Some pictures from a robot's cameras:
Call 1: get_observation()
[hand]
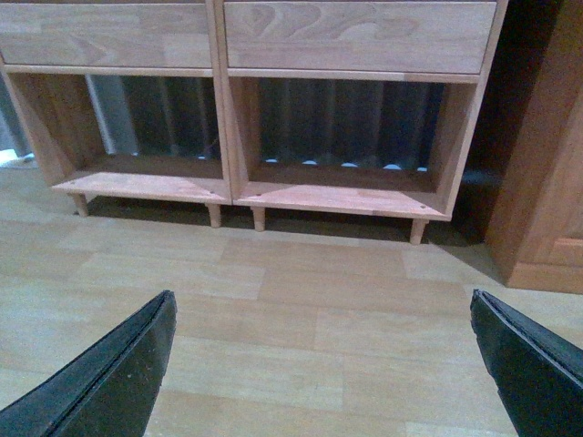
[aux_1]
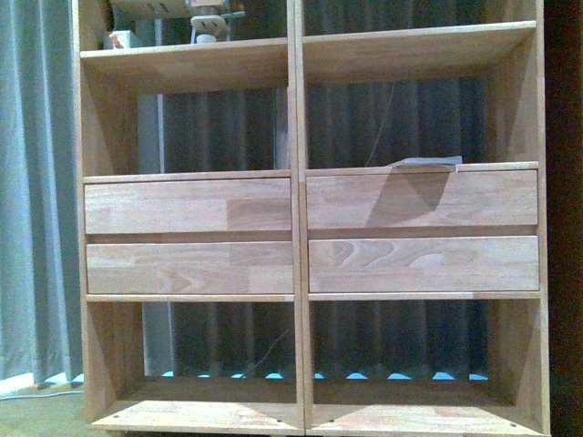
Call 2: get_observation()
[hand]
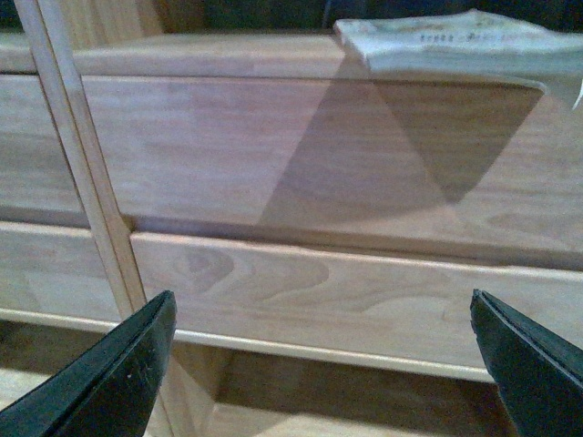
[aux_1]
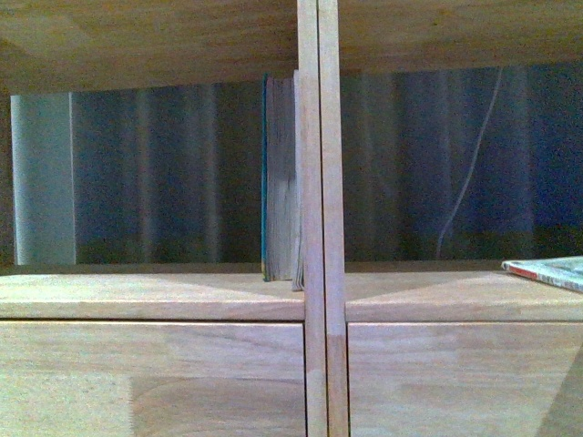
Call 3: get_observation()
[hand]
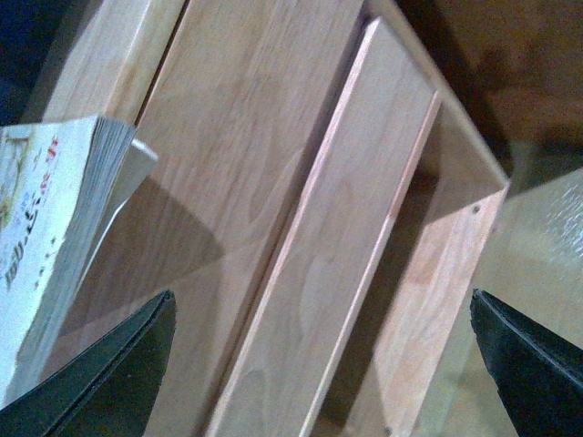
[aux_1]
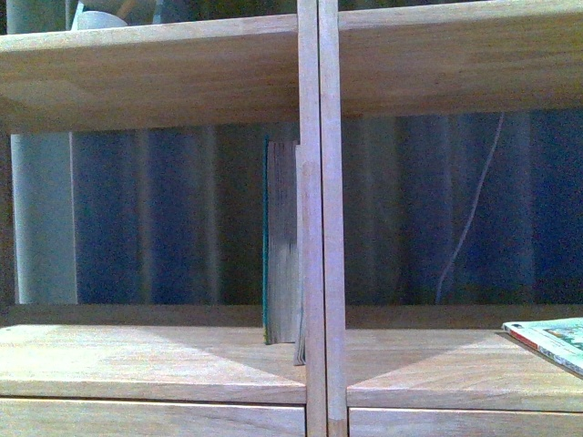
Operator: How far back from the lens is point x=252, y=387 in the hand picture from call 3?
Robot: Approximately 32.3 centimetres.
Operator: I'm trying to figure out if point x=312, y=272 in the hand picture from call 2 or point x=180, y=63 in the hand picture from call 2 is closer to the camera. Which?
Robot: Point x=180, y=63 in the hand picture from call 2.
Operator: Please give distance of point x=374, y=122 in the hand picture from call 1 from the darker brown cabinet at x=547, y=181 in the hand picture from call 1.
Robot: Approximately 58.0 centimetres.
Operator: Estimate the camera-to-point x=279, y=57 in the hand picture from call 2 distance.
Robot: Approximately 27.7 centimetres.
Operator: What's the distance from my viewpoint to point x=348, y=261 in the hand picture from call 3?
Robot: Approximately 36.3 centimetres.
